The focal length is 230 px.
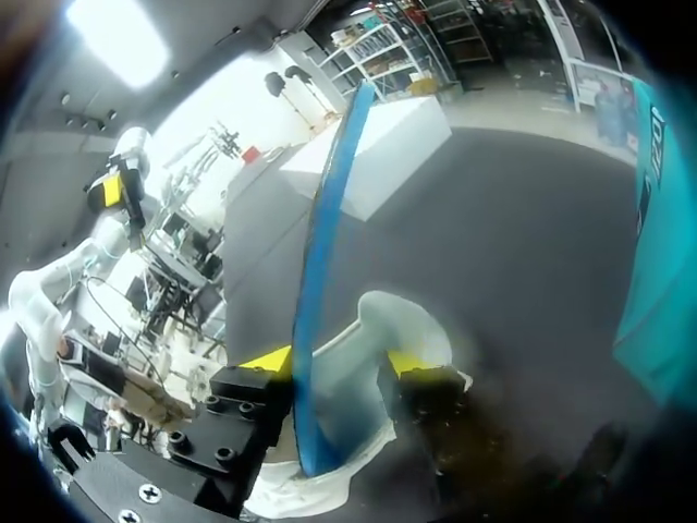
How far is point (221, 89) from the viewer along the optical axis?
293.1 cm

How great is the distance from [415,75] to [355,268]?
346.1 centimetres

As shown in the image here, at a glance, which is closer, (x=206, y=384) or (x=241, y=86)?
(x=206, y=384)

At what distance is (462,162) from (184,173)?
90.60 inches

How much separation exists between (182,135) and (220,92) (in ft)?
3.547

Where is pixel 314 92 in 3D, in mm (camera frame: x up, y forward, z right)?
(3567, 3781, -566)

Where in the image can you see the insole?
(332, 218)

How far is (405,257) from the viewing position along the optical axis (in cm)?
28.7

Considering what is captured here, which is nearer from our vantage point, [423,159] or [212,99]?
[423,159]

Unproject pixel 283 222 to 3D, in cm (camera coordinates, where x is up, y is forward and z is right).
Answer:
(11.2, 60.9, -15.8)

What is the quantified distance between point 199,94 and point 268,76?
1.358 metres

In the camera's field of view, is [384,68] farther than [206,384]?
Yes

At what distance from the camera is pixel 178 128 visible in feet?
9.291

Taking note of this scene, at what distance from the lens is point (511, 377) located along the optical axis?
13.5cm

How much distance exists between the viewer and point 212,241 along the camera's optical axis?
2.982m

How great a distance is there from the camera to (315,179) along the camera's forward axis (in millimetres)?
411

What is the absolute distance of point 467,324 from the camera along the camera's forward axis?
19.1cm

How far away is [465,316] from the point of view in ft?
0.643

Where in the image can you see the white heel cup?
(381,328)
